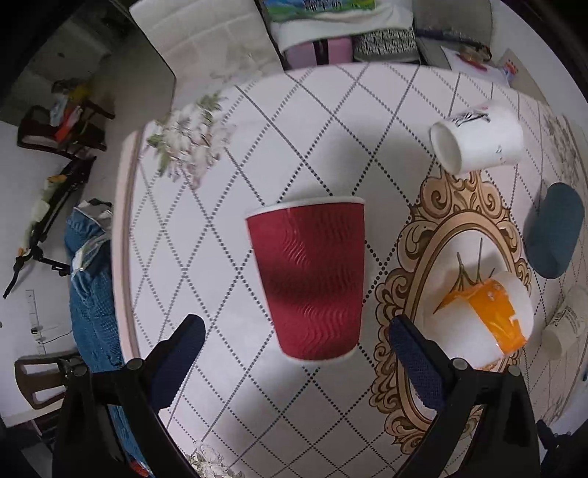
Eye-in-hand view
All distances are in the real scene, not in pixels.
1. how far between pixel (447,265) and pixel (187,410)
Roughly is fine.
about 40 cm
2. From the camera's point of view, how much farther is pixel (161,216) than pixel (447,265)? Roughly is fine.
about 6 cm
3. Q: distance between pixel (161,216) and pixel (328,82)? Roughly is fine.
about 27 cm
4. What's the distance to pixel (328,82) from the camera position? Roughly is fine.
about 22 cm
